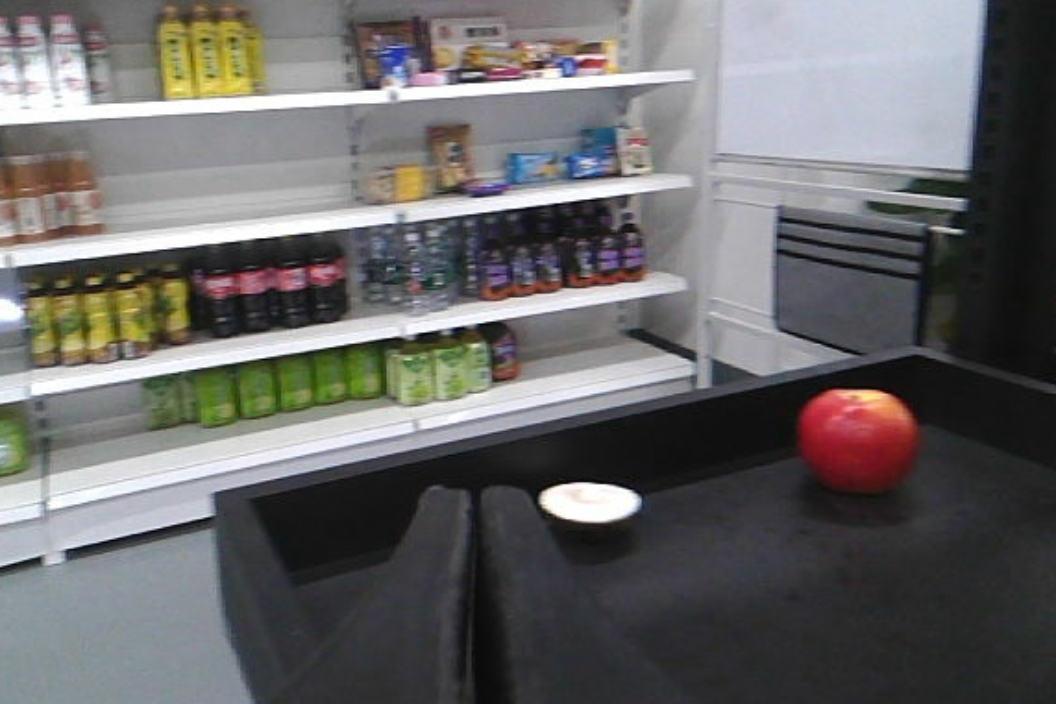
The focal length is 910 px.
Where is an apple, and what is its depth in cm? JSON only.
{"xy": [857, 435], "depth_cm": 75.5}
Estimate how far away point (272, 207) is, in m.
2.554
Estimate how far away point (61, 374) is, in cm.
216.8
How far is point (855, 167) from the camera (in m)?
1.904
